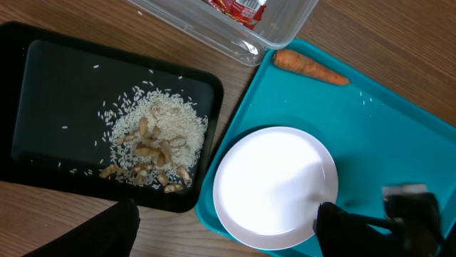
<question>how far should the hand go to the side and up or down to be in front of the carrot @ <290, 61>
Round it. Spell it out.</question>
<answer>Right three inches, up one inch</answer>
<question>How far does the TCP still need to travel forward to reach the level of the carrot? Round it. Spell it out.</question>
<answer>Ten inches</answer>
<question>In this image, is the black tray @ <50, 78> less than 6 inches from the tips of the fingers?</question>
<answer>No</answer>
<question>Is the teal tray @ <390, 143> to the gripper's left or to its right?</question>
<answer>Right</answer>
